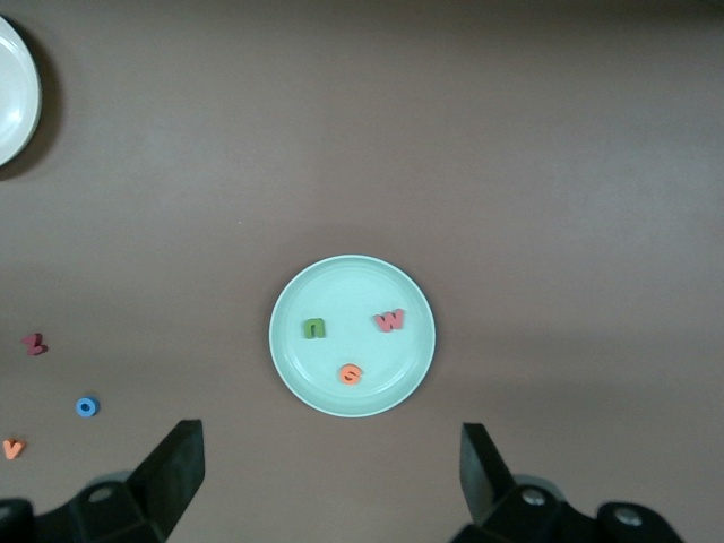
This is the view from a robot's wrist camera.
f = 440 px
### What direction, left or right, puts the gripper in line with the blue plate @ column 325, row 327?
Left, judging by the image.

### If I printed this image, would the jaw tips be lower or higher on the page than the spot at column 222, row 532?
The jaw tips are higher in the image.

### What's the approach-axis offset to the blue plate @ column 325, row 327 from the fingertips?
Close to 0.376 m.

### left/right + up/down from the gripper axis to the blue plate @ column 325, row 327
Move 0.035 m left and 0.051 m down.

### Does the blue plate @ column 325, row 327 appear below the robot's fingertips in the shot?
No.

